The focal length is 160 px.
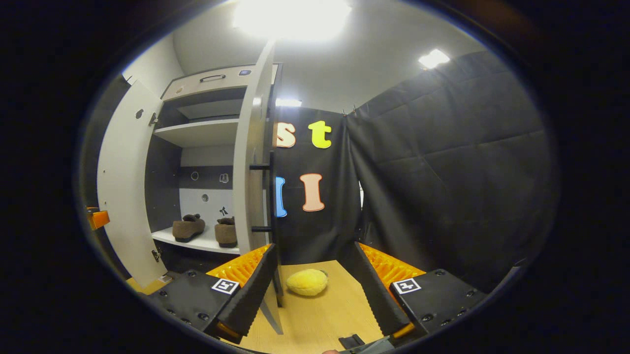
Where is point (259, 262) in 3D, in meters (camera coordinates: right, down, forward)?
(-0.045, 0.074, 0.103)

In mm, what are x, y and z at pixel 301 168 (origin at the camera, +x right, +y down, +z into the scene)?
(-107, -110, 1207)

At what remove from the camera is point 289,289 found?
0.564 metres

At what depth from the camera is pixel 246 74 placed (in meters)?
0.413

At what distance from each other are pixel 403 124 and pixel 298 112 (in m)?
0.895

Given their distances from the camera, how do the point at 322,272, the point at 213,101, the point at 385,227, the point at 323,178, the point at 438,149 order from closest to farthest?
the point at 213,101 < the point at 438,149 < the point at 322,272 < the point at 385,227 < the point at 323,178

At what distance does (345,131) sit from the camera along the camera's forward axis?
1.329 m

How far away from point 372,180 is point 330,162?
1.330ft

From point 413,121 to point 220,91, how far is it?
36.18 inches

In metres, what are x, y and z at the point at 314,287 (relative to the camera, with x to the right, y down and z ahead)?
(-0.005, 0.519, 0.525)

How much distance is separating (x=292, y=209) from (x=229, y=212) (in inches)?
22.57

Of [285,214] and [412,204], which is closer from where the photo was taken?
[412,204]

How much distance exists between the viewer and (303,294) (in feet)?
1.665

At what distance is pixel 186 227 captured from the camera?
1.234 ft

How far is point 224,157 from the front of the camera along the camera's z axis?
62.9 cm

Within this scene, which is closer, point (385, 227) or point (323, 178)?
point (385, 227)

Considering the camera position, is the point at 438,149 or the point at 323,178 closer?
the point at 438,149

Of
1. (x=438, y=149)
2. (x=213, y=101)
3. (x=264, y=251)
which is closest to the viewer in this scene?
(x=264, y=251)

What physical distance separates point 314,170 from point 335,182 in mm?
201

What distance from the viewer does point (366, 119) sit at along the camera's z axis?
3.555 feet

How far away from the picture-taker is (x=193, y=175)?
584 millimetres

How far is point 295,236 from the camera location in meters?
1.119

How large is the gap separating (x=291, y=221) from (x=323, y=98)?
1.384 meters
